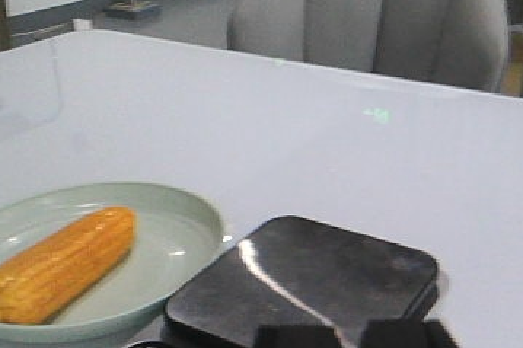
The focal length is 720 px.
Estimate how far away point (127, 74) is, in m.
0.963
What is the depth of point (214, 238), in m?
0.536
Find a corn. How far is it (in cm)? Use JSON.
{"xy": [41, 278], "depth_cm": 45.6}
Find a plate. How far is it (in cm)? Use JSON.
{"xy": [181, 230], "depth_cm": 56.7}
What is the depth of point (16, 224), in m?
0.563
